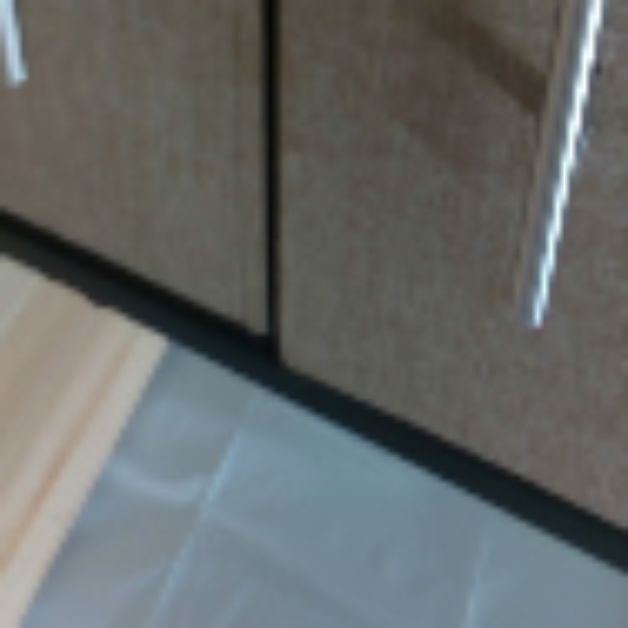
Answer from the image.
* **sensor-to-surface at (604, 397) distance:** 308 mm
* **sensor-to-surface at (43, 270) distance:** 428 mm
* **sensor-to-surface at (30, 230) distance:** 422 mm
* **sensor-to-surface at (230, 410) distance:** 684 mm
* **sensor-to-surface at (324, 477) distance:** 651 mm
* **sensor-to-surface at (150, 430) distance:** 679 mm
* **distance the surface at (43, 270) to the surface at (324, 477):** 291 mm
